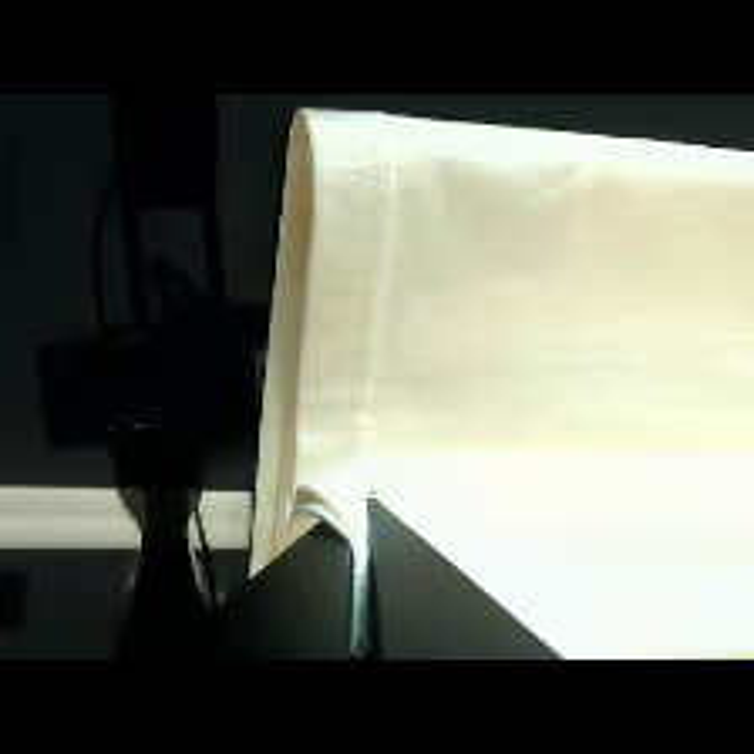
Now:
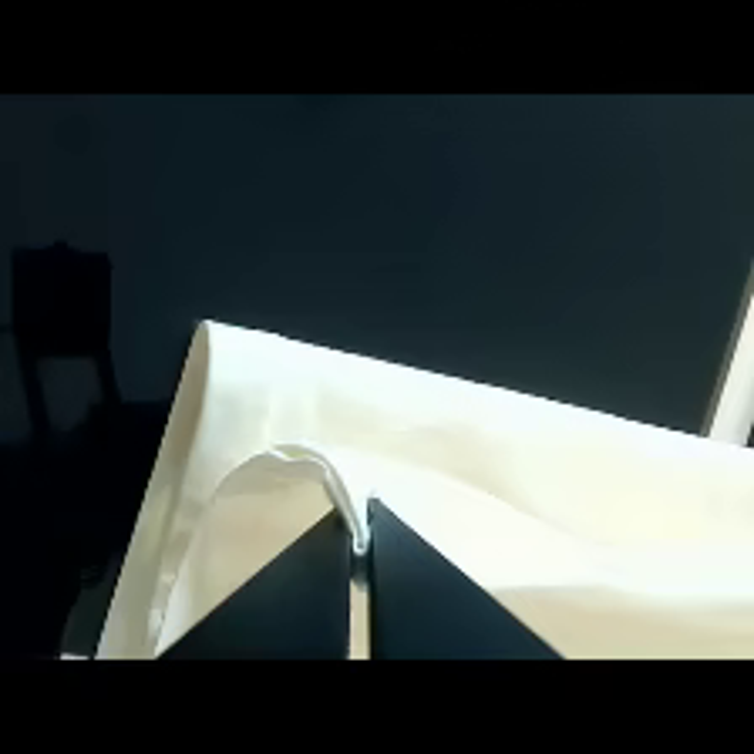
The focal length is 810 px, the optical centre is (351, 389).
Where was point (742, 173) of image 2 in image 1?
out of view
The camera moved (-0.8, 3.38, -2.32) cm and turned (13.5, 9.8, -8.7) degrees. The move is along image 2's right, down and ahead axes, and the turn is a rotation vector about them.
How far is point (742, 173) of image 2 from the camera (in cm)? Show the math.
Same point in image 1: out of view, so can't triangulate
Estimated depth ~ 27.8 cm
